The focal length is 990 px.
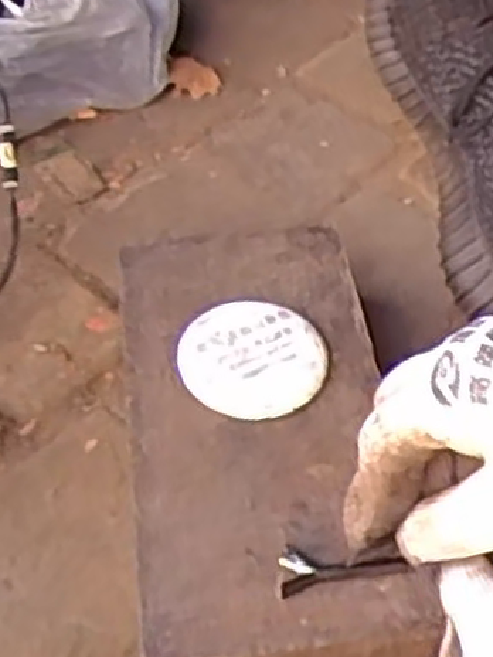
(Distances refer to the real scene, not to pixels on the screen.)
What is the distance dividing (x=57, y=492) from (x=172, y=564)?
10.2cm

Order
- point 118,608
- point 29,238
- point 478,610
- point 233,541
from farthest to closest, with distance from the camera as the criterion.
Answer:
point 29,238
point 118,608
point 233,541
point 478,610

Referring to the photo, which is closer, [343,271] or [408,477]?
[408,477]

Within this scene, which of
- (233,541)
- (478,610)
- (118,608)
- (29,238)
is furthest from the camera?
(29,238)

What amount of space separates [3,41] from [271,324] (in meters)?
0.263

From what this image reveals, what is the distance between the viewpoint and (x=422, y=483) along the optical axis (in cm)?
38.2

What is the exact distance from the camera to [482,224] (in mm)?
532

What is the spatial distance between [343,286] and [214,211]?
0.477 ft

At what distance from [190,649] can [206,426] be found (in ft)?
0.321

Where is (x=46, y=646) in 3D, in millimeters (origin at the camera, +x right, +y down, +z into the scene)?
(-86, 135, 444)

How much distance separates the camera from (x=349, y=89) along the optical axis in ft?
2.286

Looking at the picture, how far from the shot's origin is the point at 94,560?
1.543 ft

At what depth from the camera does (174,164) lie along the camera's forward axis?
25.48 inches

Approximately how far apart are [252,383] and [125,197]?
222 millimetres

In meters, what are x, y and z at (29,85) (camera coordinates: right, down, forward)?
(-0.137, -0.153, 0.619)

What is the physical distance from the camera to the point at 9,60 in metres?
0.603

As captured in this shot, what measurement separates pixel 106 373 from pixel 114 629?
5.46 inches

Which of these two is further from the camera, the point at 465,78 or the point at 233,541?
the point at 465,78

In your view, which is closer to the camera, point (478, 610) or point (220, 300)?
point (478, 610)

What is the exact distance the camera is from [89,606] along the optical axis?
45.7cm

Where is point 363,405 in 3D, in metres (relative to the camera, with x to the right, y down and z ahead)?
(0.053, 0.035, 0.454)

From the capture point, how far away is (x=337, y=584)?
400 millimetres

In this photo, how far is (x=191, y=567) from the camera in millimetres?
407
